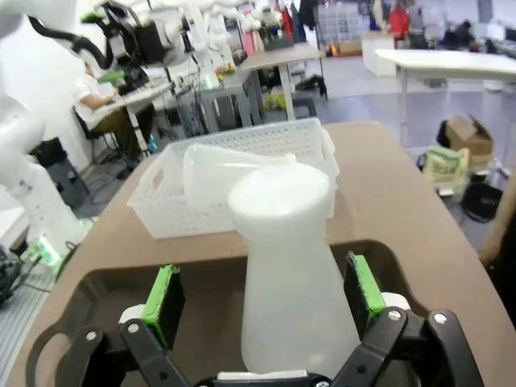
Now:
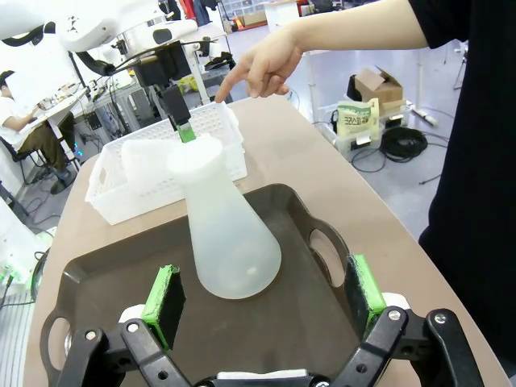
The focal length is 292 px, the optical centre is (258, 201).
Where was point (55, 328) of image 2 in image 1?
[52, 344]
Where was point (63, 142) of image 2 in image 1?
[138, 131]
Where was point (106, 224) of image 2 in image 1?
[148, 236]
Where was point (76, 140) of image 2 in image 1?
[153, 133]
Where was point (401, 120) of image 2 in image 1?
[485, 176]
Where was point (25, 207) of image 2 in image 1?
[87, 185]
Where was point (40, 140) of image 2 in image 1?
[115, 124]
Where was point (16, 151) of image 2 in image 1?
[89, 129]
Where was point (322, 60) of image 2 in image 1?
[414, 99]
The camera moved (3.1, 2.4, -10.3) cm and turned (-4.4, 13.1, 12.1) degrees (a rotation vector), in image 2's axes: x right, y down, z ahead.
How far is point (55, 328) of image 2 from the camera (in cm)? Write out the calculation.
Same point in image 1: (52, 344)
Lens distortion: too large to triangulate
Estimated depth ≈ 32.8 cm
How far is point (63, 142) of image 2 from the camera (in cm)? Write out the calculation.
Same point in image 1: (138, 131)
Lens distortion: too large to triangulate
Estimated depth ≈ 196.9 cm
